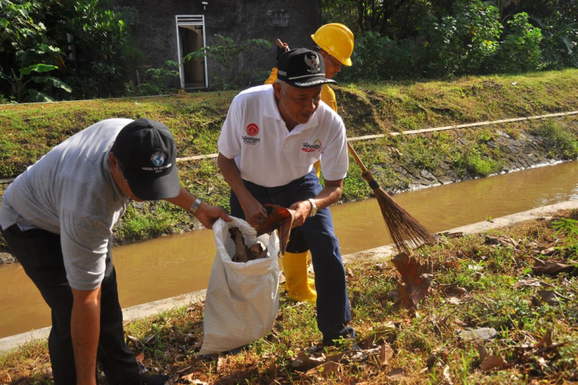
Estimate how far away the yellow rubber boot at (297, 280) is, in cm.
390.4
